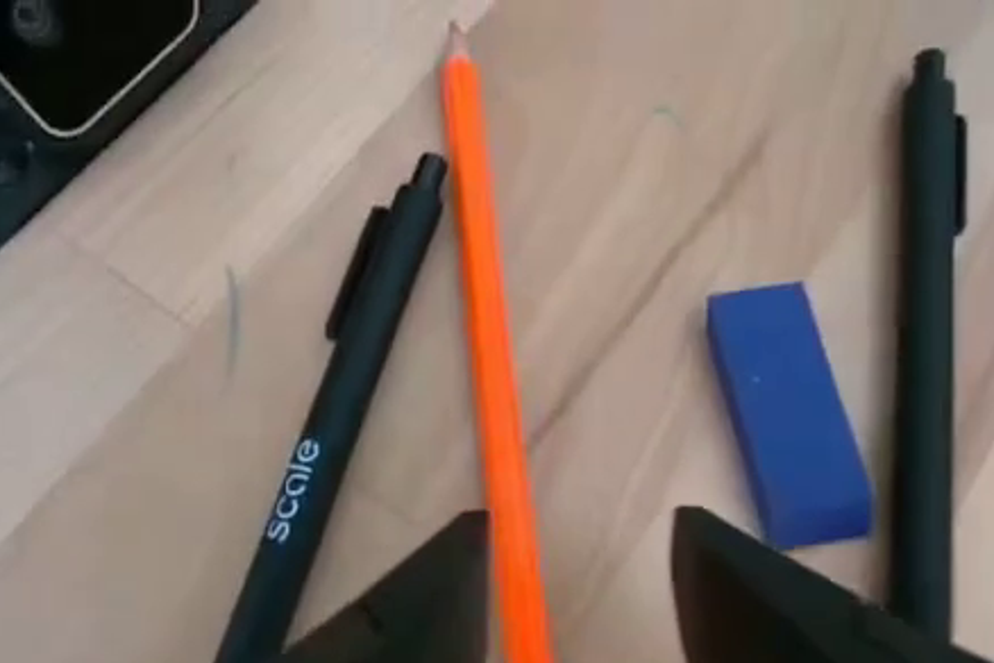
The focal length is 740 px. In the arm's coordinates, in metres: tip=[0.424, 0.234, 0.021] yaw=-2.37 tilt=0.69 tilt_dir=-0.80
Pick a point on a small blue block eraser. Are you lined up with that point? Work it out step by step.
Small blue block eraser: at (790, 414)
Going straight down, the gripper lands at: (564, 559)
Error right in the picture ≈ 0.042 m
Error up in the picture ≈ 0.026 m
Picture right, in the arm's axes = (cos(yaw), sin(yaw)) = (cos(-2.37), sin(-2.37)) = (-0.717, -0.697)
Picture up, in the arm's axes = (-sin(yaw), cos(yaw)) = (0.697, -0.717)
Move = error right × picture right + error up × picture up = 0.042 × (-0.717, -0.697) + 0.026 × (0.697, -0.717) = (-0.012, -0.048) m
Target = tip + move = (0.424, 0.234) + (-0.012, -0.048) = (0.412, 0.186) m
Distance to move = √((-0.012)² + (-0.048)²) = 0.049 m
Lined up (within 0.02 m)? 0.049 ≥ 0.02, so no
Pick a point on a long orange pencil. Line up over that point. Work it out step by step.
Long orange pencil: at (502, 432)
Going straight down, the gripper lands at: (564, 559)
Error right in the picture ≈ -0.011 m
Error up in the picture ≈ 0.023 m
Picture right, in the arm's axes = (cos(yaw), sin(yaw)) = (cos(-2.37), sin(-2.37)) = (-0.717, -0.697)
Picture up, in the arm's axes = (-sin(yaw), cos(yaw)) = (0.697, -0.717)
Move = error right × picture right + error up × picture up = -0.011 × (-0.717, -0.697) + 0.023 × (0.697, -0.717) = (0.024, -0.009) m
Target = tip + move = (0.424, 0.234) + (0.024, -0.009) = (0.448, 0.225) m
Distance to move = √(0.024² + (-0.009)²) = 0.026 m
Lined up already (within 0.02 m)? 0.026 ≥ 0.02, so no
